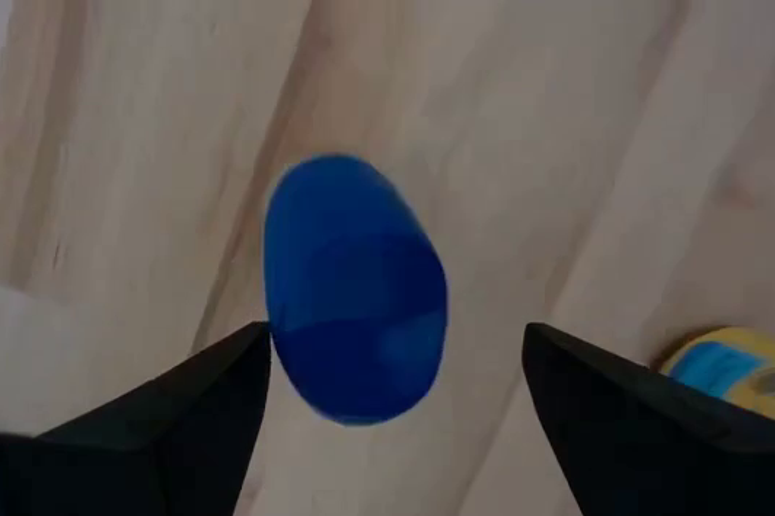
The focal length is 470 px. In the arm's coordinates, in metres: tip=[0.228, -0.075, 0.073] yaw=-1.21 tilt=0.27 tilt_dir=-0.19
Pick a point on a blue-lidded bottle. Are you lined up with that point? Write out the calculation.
Blue-lidded bottle: pixel (357, 289)
Where the gripper would land: (405, 349)
Gap right in the image ≈ -0.012 m
Gap up in the image ≈ 0.016 m
Image right, in the arm's axes = (cos(yaw), sin(yaw)) = (cos(-1.21), sin(-1.21)) = (0.353, -0.936)
Image up, in the arm's axes = (-sin(yaw), cos(yaw)) = (0.936, 0.353)
Move = gap right · image right + gap up · image up = -0.012 · (0.353, -0.936) + 0.016 · (0.936, 0.353) = (0.011, 0.017) m
Target = tip + move = (0.228, -0.075) + (0.011, 0.017) = (0.239, -0.058) m
Distance to move = √(0.011² + 0.017²) = 0.02025 m
Lined up (within 0.02 m)? 0.02025 ≥ 0.02, so no
